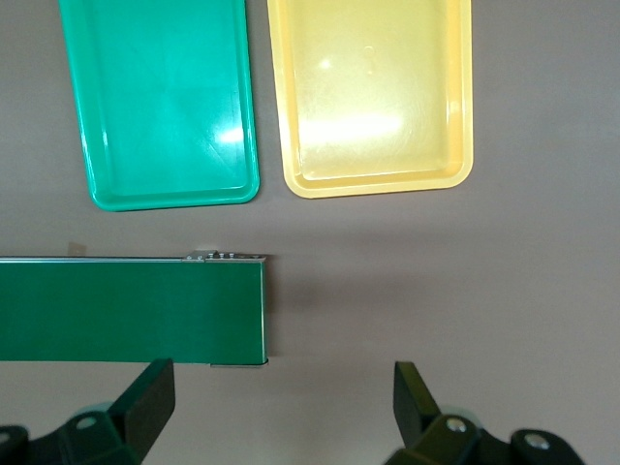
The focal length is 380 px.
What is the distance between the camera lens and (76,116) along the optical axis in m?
0.554

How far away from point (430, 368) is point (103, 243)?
0.553 metres

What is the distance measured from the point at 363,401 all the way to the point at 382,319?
14.4cm

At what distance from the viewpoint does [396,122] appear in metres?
0.538

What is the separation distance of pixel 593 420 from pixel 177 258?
70.6 cm

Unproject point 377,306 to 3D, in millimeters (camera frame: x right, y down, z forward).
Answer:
(100, 113, 582)

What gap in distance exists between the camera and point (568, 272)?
56.2cm

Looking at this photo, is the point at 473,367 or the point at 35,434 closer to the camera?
the point at 473,367

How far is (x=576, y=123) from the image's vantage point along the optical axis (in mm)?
528

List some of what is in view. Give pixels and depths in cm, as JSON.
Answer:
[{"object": "long dark-green conveyor belt", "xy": [132, 307], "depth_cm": 52.3}, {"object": "yellow tray", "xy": [368, 96], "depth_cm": 53.4}]

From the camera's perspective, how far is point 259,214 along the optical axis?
566 mm

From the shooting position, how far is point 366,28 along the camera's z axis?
20.40 inches

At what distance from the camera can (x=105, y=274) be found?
0.517 meters

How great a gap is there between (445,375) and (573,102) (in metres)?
0.446

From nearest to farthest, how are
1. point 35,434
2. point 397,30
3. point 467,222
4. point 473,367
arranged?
1. point 397,30
2. point 467,222
3. point 473,367
4. point 35,434

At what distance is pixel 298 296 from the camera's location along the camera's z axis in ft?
1.916

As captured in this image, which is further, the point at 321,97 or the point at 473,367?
the point at 473,367

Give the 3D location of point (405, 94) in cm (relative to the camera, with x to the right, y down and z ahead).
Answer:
(13.2, -19.9, 53.1)
